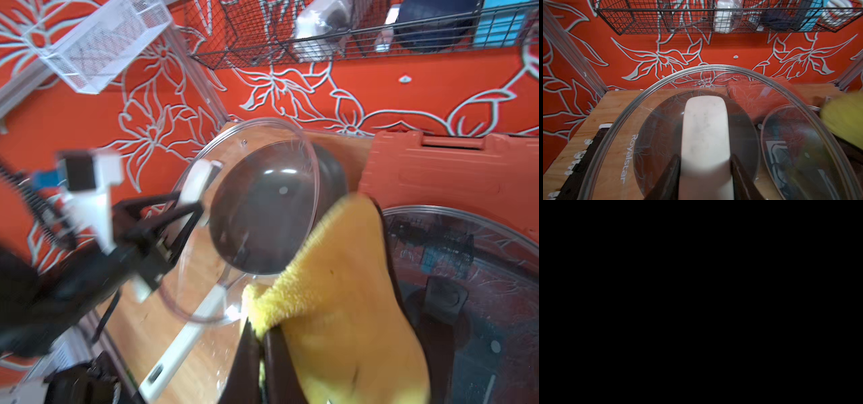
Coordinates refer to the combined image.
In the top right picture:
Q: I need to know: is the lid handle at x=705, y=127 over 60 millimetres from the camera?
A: Yes.
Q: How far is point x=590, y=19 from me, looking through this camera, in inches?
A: Maybe 14 inches.
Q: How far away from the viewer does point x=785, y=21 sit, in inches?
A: About 11 inches from the camera.
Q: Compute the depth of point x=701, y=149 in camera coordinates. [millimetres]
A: The camera is 86 millimetres from point x=701, y=149.
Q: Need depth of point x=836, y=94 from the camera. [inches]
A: Point x=836, y=94 sits about 20 inches away.
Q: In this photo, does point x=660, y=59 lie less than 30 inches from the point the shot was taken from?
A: Yes.
